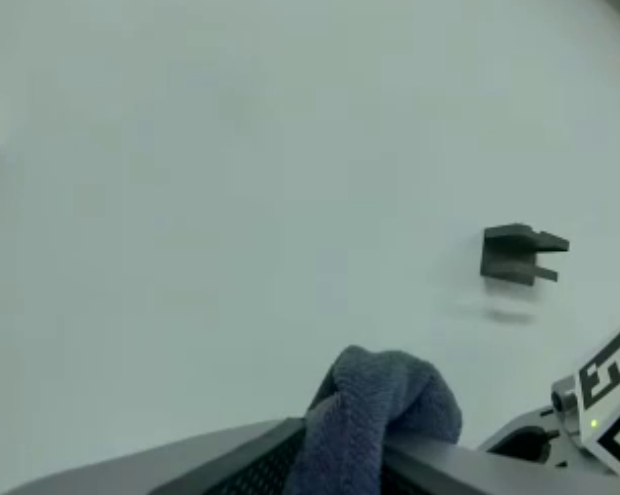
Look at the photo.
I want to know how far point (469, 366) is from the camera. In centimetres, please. 55.0 cm
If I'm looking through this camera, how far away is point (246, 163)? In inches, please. 19.3 in
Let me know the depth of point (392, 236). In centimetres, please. 53.4 cm
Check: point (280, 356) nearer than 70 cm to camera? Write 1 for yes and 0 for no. 1
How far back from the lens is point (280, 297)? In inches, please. 19.0 in
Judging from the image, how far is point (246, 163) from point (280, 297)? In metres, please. 0.225 m
